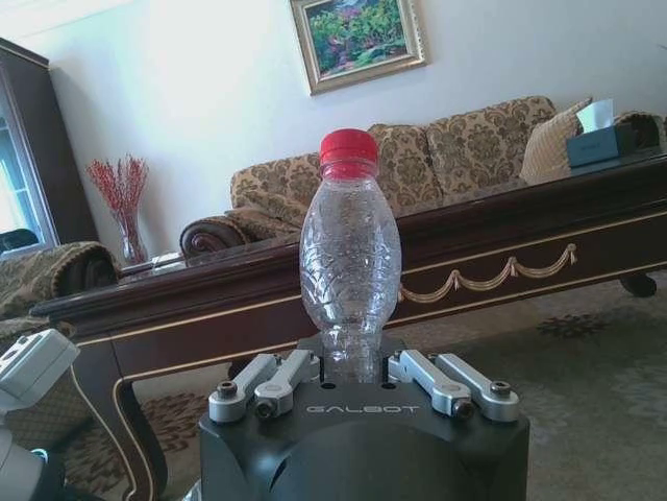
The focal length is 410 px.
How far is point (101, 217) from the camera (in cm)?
299.2
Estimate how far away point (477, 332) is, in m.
1.472
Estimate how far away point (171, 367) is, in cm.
84.6
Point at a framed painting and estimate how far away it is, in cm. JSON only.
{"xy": [352, 41], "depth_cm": 270.4}
